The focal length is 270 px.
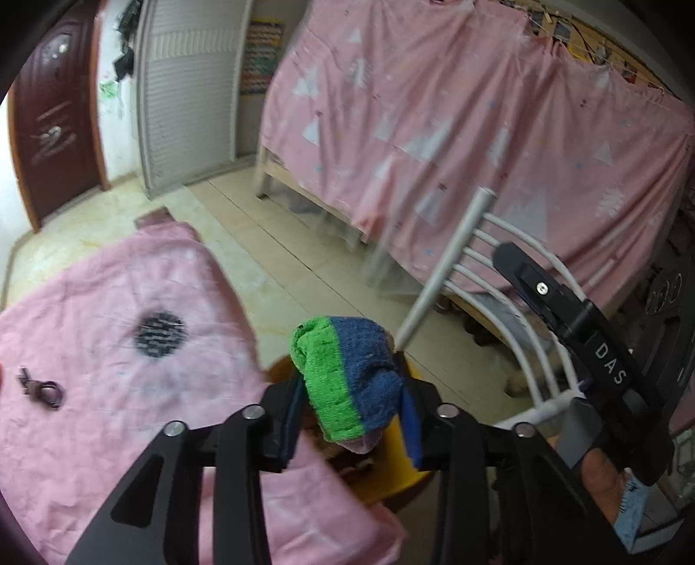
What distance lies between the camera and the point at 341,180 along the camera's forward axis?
47.52 inches

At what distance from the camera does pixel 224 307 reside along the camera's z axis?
0.751 feet

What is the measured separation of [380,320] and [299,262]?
511 millimetres

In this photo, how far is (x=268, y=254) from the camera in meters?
1.343

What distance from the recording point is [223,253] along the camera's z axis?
4.214ft

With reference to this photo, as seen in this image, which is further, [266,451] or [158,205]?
[158,205]

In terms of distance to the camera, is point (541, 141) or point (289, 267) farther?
point (289, 267)

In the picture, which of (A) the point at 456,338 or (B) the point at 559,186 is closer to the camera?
(B) the point at 559,186

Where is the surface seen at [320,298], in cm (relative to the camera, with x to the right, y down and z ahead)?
(-13.3, 1.1, 123.2)

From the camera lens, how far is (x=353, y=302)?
126.3cm

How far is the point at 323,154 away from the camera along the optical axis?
116.9cm

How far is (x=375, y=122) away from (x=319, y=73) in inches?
16.55

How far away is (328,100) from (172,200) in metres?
1.269

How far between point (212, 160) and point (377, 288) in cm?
163.5

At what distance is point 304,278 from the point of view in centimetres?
129.6

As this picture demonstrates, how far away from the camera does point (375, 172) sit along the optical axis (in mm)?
1072

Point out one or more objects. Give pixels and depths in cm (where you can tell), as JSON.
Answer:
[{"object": "rolled cloth", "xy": [348, 374], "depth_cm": 9.2}, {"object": "table", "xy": [109, 304]}, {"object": "curtain", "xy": [456, 130], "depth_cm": 81.4}]

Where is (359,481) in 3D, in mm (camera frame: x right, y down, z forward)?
(18, 326, 388)
